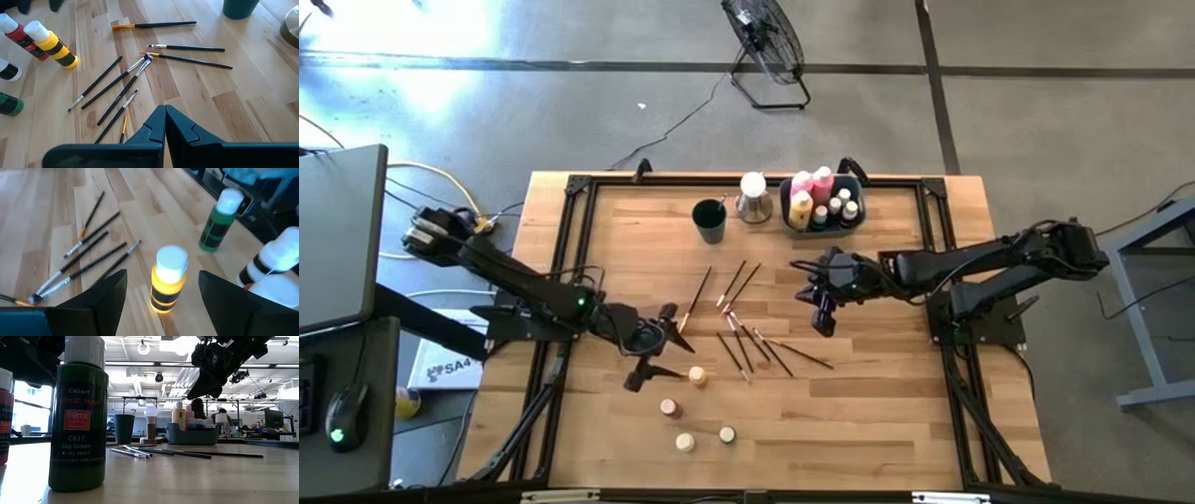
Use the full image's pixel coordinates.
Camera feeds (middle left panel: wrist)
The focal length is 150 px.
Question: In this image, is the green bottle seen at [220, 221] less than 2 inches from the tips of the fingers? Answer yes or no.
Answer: no

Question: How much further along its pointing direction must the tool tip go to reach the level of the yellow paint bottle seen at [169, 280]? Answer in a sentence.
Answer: Counting only the direction the gripper points, the yellow paint bottle seen at [169, 280] is ahead of the jaw tips by 0.7 inches.

